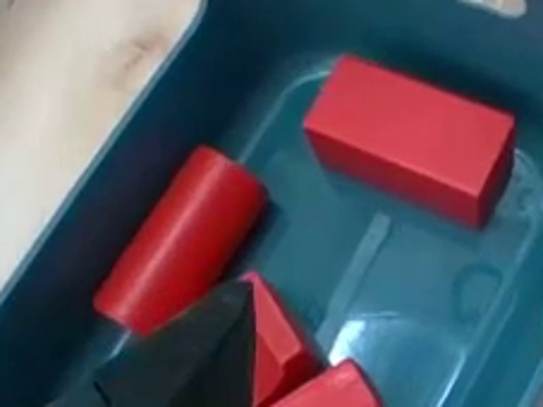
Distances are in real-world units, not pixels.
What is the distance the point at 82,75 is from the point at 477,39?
0.527 feet

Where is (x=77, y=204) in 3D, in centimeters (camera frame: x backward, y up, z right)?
(-23.5, 0.0, -5.7)

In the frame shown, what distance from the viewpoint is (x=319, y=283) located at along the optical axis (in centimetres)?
25.8

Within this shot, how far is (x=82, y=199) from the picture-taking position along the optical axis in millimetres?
235

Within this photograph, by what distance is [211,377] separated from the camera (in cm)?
8.1

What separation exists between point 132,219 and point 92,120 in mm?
69

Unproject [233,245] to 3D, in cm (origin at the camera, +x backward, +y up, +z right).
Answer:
(-25.4, -1.3, -1.2)

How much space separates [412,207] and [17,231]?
0.482 ft

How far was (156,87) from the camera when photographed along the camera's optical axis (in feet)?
0.783

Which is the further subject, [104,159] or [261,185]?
[261,185]

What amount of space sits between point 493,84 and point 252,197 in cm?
8.6

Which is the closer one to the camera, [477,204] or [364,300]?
[477,204]

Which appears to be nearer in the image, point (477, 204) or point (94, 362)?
point (477, 204)

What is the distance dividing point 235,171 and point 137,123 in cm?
3.5

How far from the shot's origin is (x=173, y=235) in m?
0.245

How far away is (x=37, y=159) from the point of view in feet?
1.003

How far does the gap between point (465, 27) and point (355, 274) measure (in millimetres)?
86

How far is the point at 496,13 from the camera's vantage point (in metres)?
0.219

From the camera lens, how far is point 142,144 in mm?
244

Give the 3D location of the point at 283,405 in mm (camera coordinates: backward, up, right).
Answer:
(-216, -56, 4)

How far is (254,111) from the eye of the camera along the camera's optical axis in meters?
0.277
